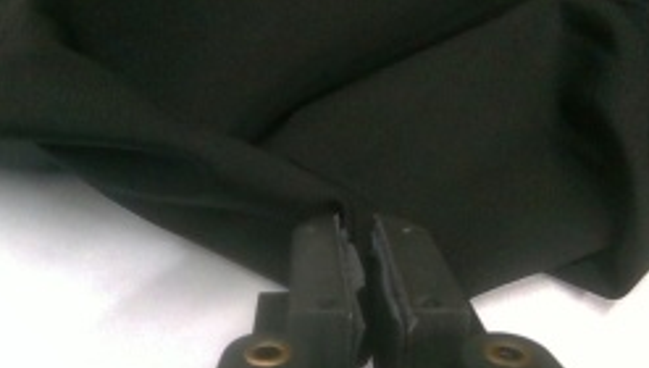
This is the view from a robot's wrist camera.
### Estimate how far from the lens the spot at (148,295) is. (Unit: centimeters) A rough figure will do.
About 10 cm.

### How far away does the spot at (555,279) sit from the point where this was shot in centimeters? A rough figure will do.
About 11 cm.

### please estimate depth for the spot at (190,258)
(Unit: centimeters) A rough figure will do.
About 9 cm.

### What's the distance to the spot at (240,353) from the camera position in centimeters? A rough figure will do.
About 7 cm.

### please estimate depth for the spot at (17,230)
(Unit: centimeters) A rough figure will do.
About 10 cm.

### how far is the spot at (555,279) from the spot at (240,353) in real life
(Unit: centimeters) A rough figure will do.
About 7 cm.

